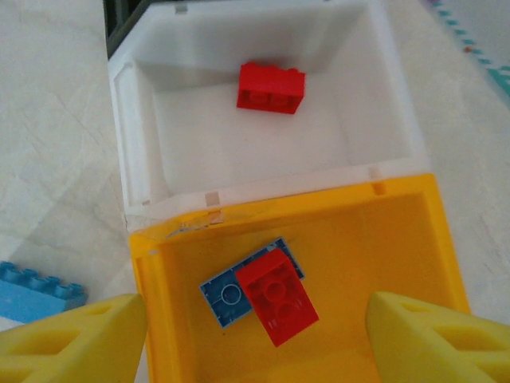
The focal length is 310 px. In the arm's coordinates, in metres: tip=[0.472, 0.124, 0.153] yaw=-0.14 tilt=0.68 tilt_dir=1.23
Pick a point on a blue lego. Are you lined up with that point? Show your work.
Blue lego: at (30, 298)
Where the gripper would land if lowered straight down: (228, 282)
Gap right in the image ~ -0.117 m
Gap up in the image ~ -0.007 m
Image right, in the arm's axes = (cos(yaw), sin(yaw)) = (cos(-0.14), sin(-0.14)) = (0.990, -0.140)
Image up, in the arm's axes = (-sin(yaw), cos(yaw)) = (0.140, 0.990)
Move = gap right * image right + gap up * image up = -0.117 * (0.990, -0.140) + (-0.007) * (0.140, 0.990) = (-0.117, 0.009) m
Target = tip + move = (0.472, 0.124) + (-0.117, 0.009) = (0.355, 0.133) m
Length of the move = sqrt((-0.117)**2 + 0.009**2) = 0.117 m
Lined up (within 0.02 m)? 0.117 >= 0.02, so no
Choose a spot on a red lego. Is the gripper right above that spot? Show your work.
Red lego: at (273, 289)
Where the gripper would land if lowered straight down: (228, 282)
Gap right in the image ~ 0.026 m
Gap up in the image ~ -0.002 m
Image right, in the arm's axes = (cos(yaw), sin(yaw)) = (cos(-0.14), sin(-0.14)) = (0.990, -0.140)
Image up, in the arm's axes = (-sin(yaw), cos(yaw)) = (0.140, 0.990)
Move = gap right * image right + gap up * image up = 0.026 * (0.990, -0.140) + (-0.002) * (0.140, 0.990) = (0.025, -0.006) m
Target = tip + move = (0.472, 0.124) + (0.025, -0.006) = (0.497, 0.118) m
Length of the move = sqrt(0.025**2 + (-0.006)**2) = 0.026 m
Lined up (within 0.02 m)? 0.026 >= 0.02, so no
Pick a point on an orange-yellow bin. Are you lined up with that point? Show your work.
Orange-yellow bin: at (362, 239)
Where the gripper would land if lowered straight down: (228, 282)
Gap right in the image ~ 0.103 m
Gap up in the image ~ 0.029 m
Image right, in the arm's axes = (cos(yaw), sin(yaw)) = (cos(-0.14), sin(-0.14)) = (0.990, -0.140)
Image up, in the arm's axes = (-sin(yaw), cos(yaw)) = (0.140, 0.990)
Move = gap right * image right + gap up * image up = 0.103 * (0.990, -0.140) + 0.029 * (0.140, 0.990) = (0.106, 0.014) m
Target = tip + move = (0.472, 0.124) + (0.106, 0.014) = (0.578, 0.138) m
Length of the move = sqrt(0.106**2 + 0.014**2) = 0.107 m
Lined up (within 0.02 m)? 0.107 >= 0.02, so no
